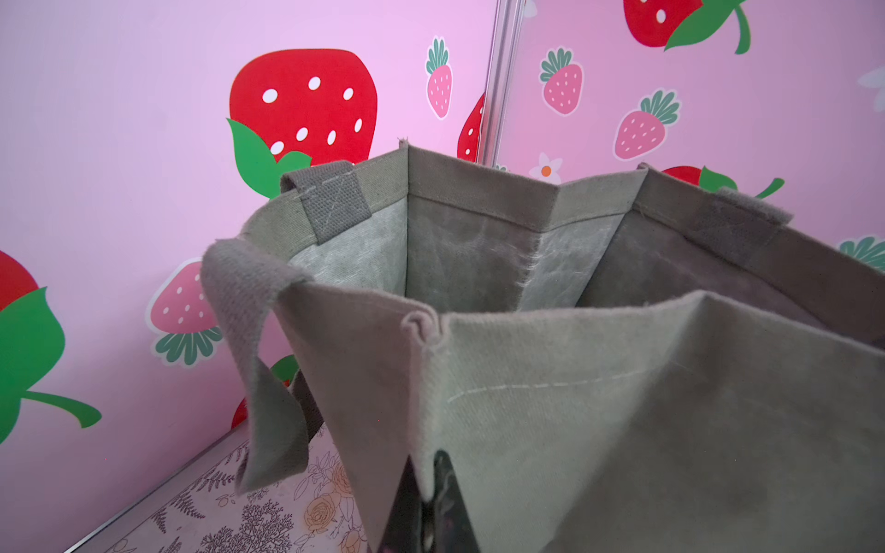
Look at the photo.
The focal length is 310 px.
The fabric seen at (674, 421) sits 9.1 centimeters from the gripper's fingertips.
